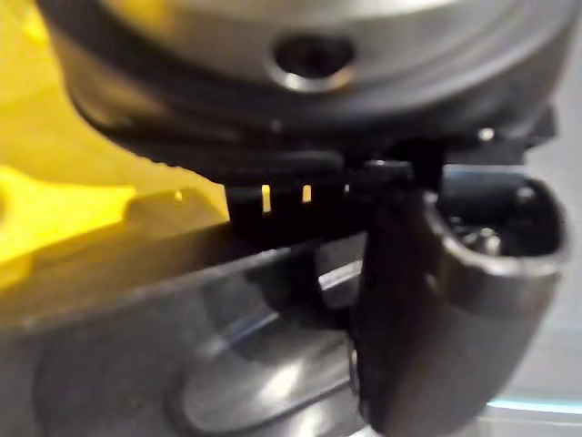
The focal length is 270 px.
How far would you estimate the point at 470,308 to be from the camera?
0.152 feet

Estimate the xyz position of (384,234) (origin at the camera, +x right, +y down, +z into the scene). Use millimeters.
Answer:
(17, 0, 58)

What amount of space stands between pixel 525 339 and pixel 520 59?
48 mm

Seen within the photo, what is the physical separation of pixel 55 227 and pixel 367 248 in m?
0.18

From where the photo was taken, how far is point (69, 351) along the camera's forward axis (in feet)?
0.22

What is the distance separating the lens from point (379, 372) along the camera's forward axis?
0.07 m

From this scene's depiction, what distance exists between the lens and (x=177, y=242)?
87 millimetres

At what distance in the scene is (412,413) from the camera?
67mm

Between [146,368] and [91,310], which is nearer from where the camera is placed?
[91,310]

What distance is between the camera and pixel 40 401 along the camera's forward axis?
6.8cm

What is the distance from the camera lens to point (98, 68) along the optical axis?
0.04 meters

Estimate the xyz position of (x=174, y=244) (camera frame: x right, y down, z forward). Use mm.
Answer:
(-41, 4, 87)

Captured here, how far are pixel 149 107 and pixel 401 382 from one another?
3.00 inches

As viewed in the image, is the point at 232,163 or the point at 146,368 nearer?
the point at 232,163

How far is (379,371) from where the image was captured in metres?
0.07

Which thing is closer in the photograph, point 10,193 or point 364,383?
point 364,383

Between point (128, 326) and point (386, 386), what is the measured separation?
0.231 ft

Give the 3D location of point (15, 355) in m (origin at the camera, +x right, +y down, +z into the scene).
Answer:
(-0.065, 0.028, 0.060)

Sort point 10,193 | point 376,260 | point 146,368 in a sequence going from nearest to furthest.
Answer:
point 376,260
point 146,368
point 10,193

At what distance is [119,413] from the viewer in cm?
8.3

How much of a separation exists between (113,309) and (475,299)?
3.10 inches

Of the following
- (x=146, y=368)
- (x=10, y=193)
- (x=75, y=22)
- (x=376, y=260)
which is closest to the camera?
(x=75, y=22)
